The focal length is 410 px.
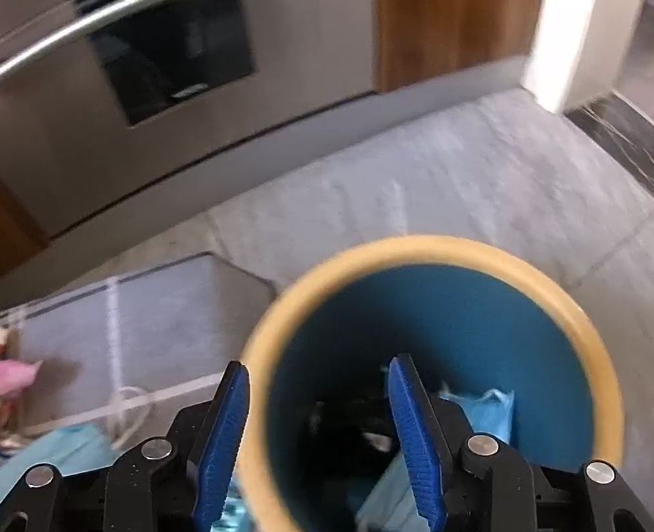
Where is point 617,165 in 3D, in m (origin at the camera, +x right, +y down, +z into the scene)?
(0.619, -0.214, 0.690)

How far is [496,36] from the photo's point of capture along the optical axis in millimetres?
667

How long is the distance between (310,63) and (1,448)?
60.0 centimetres

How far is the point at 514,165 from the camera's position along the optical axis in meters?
0.695

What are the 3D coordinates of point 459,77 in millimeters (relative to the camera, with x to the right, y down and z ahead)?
(265, -374, 723)

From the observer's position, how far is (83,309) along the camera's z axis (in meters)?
0.322

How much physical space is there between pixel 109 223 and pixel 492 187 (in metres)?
0.647

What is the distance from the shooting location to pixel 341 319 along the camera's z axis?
31.1cm

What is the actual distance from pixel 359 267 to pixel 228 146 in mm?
409

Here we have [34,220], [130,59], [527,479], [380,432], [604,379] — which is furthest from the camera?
[34,220]

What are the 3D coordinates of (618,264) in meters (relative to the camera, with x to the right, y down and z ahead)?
(0.495, -0.005, 0.565)

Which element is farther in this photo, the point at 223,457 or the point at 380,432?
the point at 380,432

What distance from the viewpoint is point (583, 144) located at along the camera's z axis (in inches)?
28.58

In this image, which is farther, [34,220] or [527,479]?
[34,220]

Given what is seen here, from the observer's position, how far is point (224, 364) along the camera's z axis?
288 mm

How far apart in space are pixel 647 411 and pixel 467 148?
0.559 metres

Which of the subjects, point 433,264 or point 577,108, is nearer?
point 433,264

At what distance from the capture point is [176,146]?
548mm

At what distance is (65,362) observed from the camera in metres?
0.295

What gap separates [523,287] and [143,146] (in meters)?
0.503

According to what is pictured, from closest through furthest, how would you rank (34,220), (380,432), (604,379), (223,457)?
1. (223,457)
2. (604,379)
3. (380,432)
4. (34,220)

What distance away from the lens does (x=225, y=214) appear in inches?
26.54

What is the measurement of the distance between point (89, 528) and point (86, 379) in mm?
275
